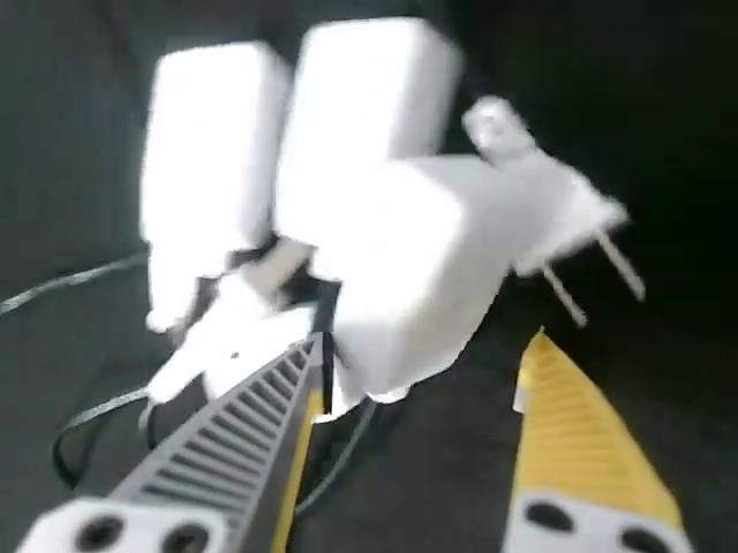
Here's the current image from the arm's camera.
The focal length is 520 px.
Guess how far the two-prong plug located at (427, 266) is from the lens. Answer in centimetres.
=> Looks like 10.8 cm.
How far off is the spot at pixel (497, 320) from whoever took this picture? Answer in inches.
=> 5.1 in, roughly.
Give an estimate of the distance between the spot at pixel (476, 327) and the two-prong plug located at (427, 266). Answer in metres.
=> Close to 0.027 m.
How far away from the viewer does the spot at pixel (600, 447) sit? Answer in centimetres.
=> Its depth is about 9.0 cm.
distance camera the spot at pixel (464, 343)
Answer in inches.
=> Around 4.9 in.
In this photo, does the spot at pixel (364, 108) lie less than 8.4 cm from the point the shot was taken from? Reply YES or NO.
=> NO
